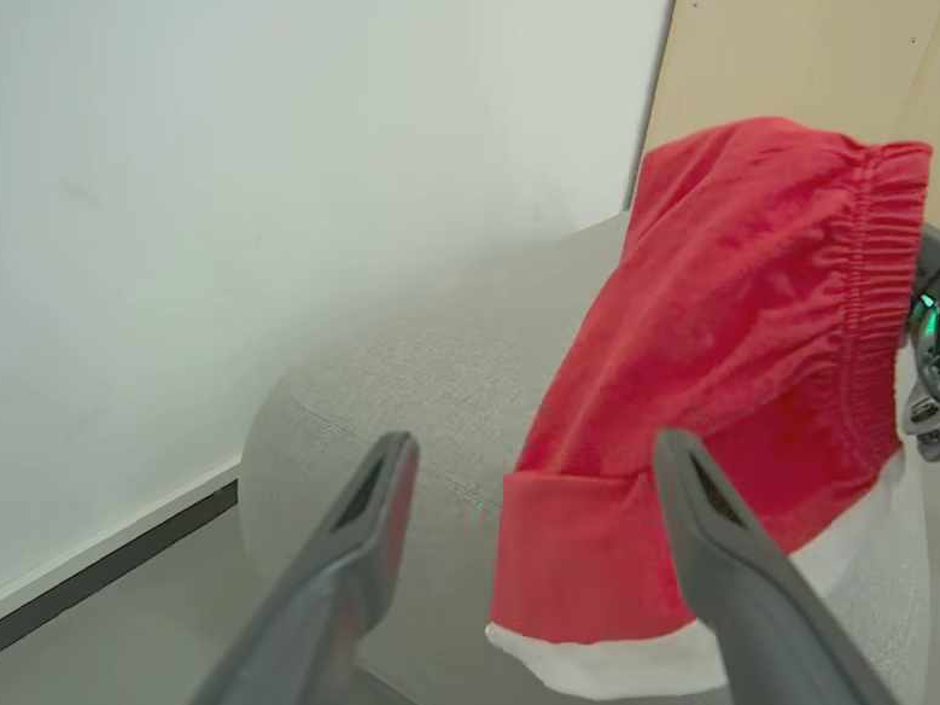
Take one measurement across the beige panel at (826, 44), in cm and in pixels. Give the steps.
Physical span ≈ 53.9 cm
Edges: (666, 44), (924, 44)
Span in pixels = 924 - 666 = 258 px
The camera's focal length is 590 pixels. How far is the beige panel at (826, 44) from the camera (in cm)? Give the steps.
Distance = focal length · physical span / span in pixels = 590 · 53.9 / 258 = 123.3 cm
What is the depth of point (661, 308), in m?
0.192
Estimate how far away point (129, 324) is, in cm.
59.8
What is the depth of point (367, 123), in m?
0.770
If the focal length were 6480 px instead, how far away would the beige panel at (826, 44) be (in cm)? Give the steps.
Distance = focal length · physical span / span in pixels = 6480 · 53.9 / 258 = 1353.8 cm
